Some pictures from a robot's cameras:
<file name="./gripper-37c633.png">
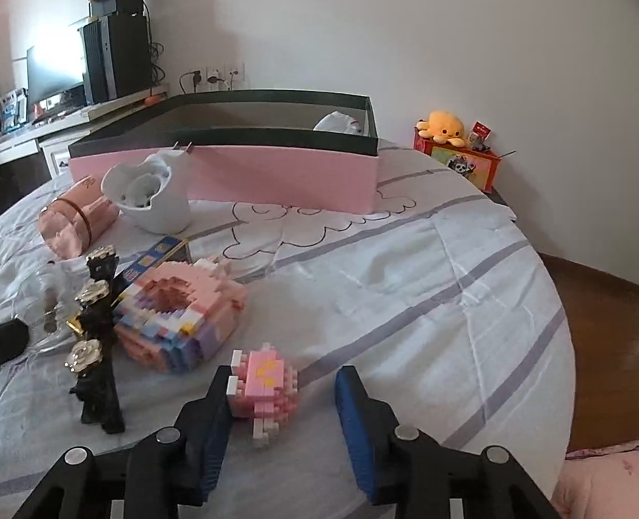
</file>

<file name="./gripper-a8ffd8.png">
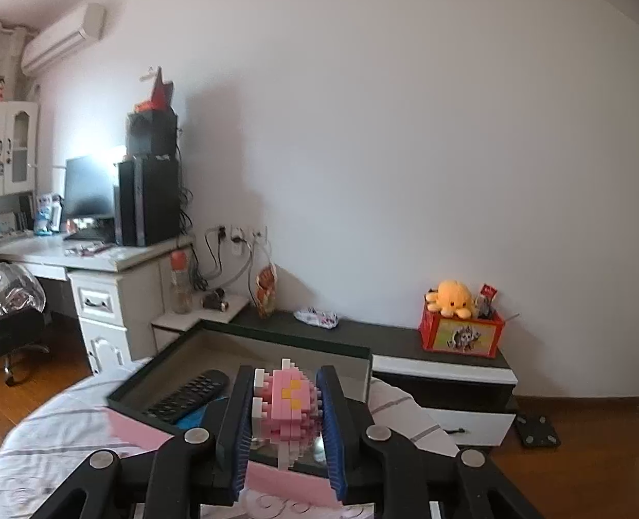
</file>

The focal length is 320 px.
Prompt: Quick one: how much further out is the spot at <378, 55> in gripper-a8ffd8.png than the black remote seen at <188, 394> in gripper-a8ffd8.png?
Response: 81.2 cm

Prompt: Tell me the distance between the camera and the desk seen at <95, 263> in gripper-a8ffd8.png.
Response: 94.6 cm

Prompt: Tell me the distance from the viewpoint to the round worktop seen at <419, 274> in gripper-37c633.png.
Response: 17.4 cm

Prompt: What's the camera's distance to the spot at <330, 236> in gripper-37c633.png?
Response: 20.0 cm

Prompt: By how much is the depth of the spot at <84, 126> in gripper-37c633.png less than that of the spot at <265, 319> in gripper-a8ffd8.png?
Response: 54.6 cm

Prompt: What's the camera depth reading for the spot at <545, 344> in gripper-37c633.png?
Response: 13.6 cm

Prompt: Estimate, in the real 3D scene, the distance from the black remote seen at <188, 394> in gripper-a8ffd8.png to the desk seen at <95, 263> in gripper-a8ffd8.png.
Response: 89.8 cm

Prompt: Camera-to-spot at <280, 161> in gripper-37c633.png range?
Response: 21.4 cm

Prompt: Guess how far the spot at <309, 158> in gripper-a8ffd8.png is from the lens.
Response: 129.6 cm

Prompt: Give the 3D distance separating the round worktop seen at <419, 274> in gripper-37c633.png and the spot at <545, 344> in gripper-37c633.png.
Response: 8.4 cm

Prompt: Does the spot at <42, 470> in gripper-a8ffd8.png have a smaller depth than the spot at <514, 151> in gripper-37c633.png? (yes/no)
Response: yes

